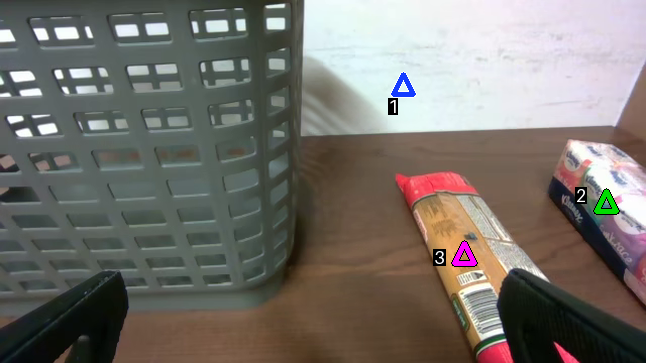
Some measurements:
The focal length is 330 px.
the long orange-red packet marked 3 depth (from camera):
0.300 m.
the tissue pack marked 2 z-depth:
0.320 m.
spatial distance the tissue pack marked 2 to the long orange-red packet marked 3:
0.157 m.
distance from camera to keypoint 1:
0.576 m.
